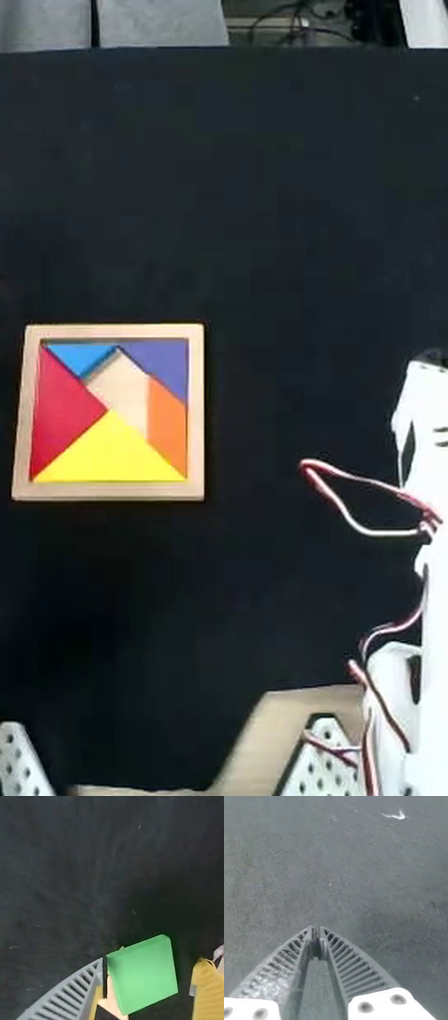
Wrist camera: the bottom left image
Input: width of the green square at pixel (142, 974)?
(1) 0.7 inches
(2) 1.3 inches
Output: (2)
